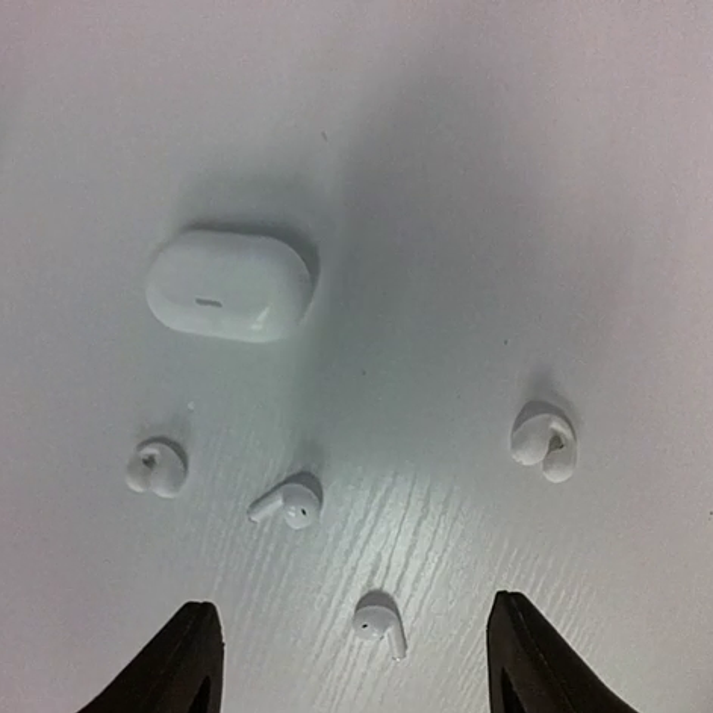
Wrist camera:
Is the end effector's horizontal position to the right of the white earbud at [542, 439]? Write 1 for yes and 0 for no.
0
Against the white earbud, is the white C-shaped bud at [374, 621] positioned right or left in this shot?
left
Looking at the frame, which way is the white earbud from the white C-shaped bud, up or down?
up
